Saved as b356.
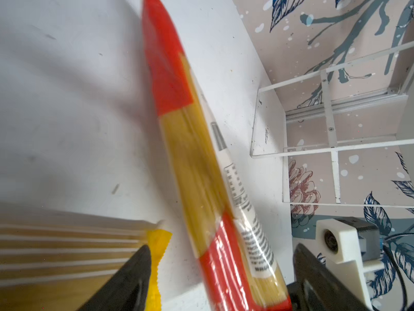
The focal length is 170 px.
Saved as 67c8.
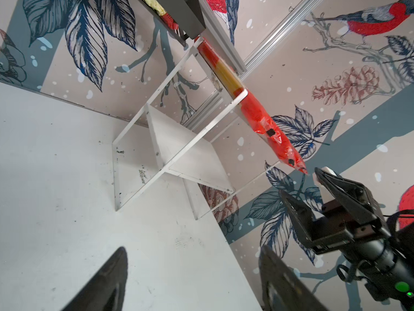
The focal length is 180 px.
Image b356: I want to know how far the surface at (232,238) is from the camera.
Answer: ~131mm
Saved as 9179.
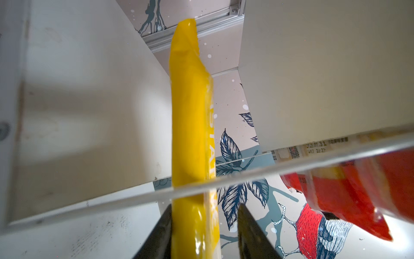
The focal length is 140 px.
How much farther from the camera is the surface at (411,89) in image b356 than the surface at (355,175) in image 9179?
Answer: 248mm
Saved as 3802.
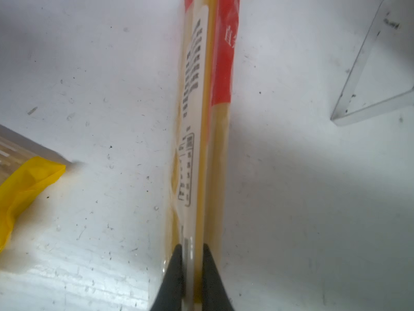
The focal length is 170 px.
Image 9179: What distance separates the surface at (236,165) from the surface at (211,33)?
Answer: ~440mm
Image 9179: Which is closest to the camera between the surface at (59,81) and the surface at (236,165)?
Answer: the surface at (59,81)
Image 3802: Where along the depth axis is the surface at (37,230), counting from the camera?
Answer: ~119mm
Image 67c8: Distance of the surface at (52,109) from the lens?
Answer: ~420mm
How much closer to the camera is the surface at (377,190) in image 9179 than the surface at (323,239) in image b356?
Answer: 90mm
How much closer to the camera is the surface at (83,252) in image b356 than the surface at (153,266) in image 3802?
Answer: 29mm
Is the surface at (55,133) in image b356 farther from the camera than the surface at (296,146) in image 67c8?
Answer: no
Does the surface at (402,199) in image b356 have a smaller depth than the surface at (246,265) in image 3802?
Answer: no
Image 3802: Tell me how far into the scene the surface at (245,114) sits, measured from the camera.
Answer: ~179mm
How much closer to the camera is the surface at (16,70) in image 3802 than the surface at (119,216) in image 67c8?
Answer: 275mm
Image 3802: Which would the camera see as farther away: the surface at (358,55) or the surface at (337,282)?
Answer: the surface at (358,55)
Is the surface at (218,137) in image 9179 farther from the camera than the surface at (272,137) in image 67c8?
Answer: yes
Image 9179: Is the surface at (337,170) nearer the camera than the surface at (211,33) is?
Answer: yes
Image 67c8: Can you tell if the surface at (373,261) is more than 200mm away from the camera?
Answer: yes
